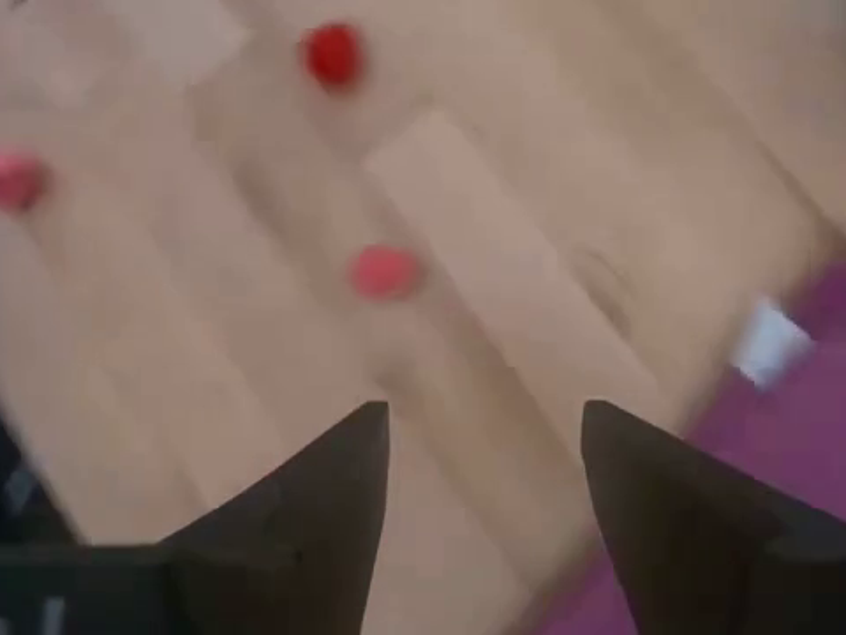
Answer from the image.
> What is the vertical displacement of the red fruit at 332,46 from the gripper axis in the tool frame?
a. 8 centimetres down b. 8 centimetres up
b
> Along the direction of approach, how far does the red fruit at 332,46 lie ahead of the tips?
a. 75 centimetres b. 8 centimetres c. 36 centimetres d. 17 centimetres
d
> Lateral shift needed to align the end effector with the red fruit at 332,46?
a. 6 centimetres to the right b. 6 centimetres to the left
b
